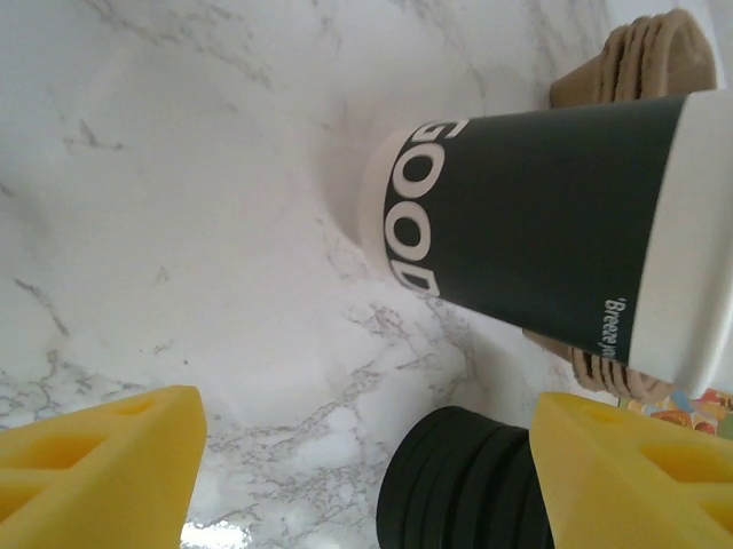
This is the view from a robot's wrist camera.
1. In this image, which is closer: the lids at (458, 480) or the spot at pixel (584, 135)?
The spot at pixel (584, 135).
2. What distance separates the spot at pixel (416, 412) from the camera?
9.0 inches.
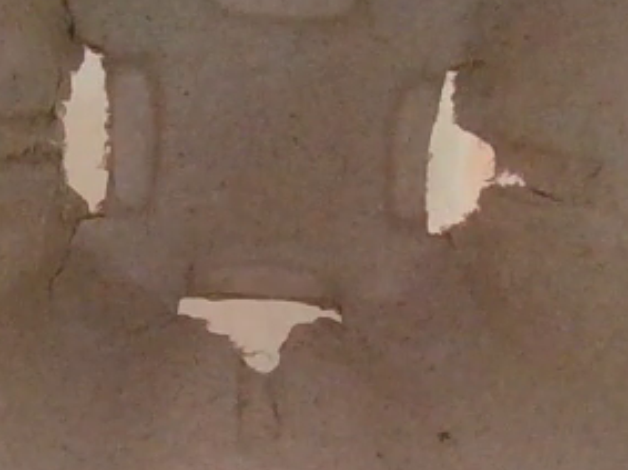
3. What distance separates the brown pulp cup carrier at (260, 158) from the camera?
4.7 inches.
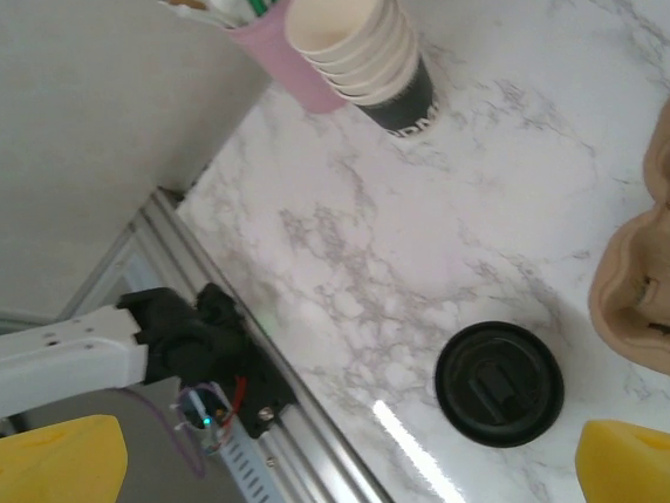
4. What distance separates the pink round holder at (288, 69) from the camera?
19.8 inches.
